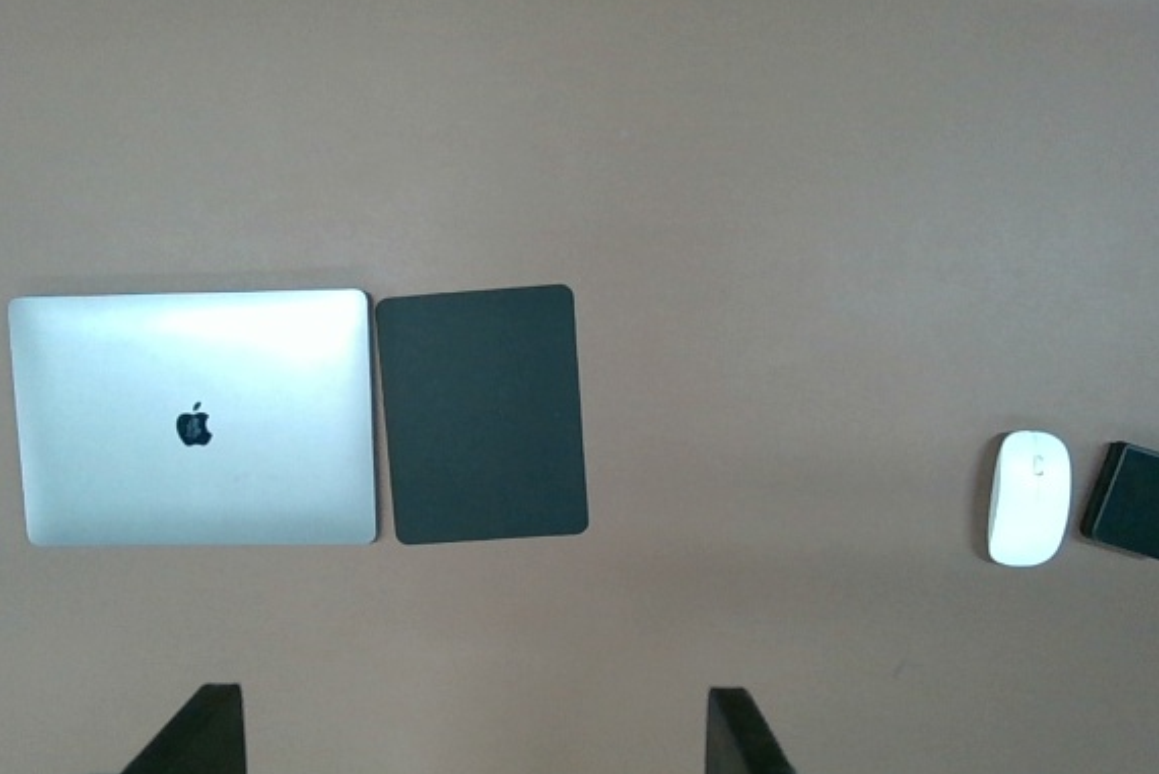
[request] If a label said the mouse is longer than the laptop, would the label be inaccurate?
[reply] yes
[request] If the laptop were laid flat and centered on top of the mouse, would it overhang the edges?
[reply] yes
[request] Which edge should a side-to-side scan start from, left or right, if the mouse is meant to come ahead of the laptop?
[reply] right
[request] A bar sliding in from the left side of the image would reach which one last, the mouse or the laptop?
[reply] the mouse
